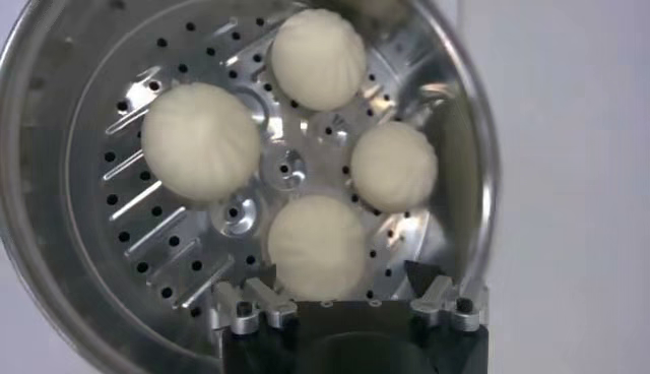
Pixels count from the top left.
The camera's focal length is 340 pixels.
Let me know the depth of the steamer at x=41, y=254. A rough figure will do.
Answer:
around 15 cm
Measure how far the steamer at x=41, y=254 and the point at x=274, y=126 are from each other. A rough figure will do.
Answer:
around 17 cm
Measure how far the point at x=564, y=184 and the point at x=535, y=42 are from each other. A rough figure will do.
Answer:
around 19 cm
